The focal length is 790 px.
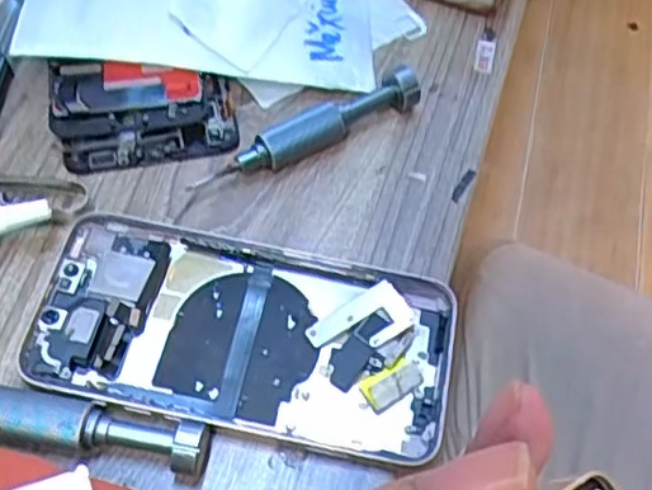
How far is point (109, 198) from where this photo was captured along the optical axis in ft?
1.046

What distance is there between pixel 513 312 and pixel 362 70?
0.720 ft

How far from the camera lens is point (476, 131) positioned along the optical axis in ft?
1.129

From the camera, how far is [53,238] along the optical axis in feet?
1.004

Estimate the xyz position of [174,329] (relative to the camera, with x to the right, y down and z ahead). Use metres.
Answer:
(-0.055, 0.030, 0.285)

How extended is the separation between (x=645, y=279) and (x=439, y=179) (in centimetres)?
107.2

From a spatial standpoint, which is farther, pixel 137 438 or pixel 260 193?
pixel 260 193

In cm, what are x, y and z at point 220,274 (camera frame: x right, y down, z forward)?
(-4.0, 1.1, 29.8)

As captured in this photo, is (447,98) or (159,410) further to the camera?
(447,98)

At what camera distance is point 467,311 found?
1.697 feet

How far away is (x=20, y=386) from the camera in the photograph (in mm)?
266

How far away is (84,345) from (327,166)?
12.4cm

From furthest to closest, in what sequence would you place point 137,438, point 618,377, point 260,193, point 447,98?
point 618,377
point 447,98
point 260,193
point 137,438

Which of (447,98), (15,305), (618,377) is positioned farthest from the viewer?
(618,377)

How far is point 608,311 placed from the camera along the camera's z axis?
0.507 metres

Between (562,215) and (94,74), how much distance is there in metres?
1.101

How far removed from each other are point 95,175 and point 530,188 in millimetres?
1048

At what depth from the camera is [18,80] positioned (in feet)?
1.115

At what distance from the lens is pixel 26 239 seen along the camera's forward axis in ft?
1.005

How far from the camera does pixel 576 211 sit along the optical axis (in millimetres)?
1315

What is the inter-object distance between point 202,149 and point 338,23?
9.2cm

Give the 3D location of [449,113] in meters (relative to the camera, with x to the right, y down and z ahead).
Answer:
(0.055, -0.058, 0.353)

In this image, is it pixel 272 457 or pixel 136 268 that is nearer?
pixel 272 457
